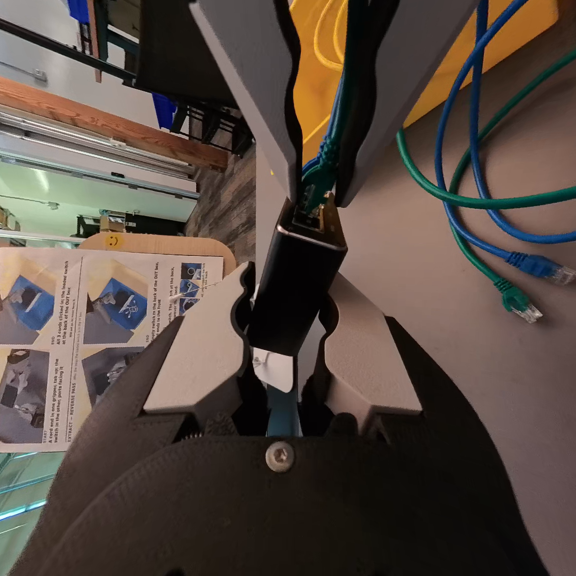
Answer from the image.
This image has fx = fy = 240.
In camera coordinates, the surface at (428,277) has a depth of 268 millimetres.
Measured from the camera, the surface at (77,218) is 4807 millimetres away.
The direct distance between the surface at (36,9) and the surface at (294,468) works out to 6458 millimetres.
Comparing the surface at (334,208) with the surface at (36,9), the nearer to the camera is the surface at (334,208).
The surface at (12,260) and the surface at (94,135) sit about 2800 millimetres from each other.
